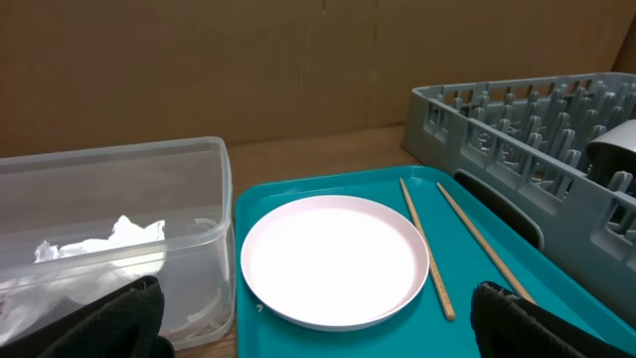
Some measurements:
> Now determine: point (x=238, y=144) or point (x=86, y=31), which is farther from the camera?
Point (x=238, y=144).
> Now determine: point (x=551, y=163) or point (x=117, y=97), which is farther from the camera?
Point (x=117, y=97).
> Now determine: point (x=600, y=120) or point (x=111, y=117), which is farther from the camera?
Point (x=600, y=120).
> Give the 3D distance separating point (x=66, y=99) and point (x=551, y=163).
25.9 inches.
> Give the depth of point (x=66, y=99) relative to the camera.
19.5 inches.
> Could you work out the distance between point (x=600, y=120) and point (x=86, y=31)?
35.6 inches.
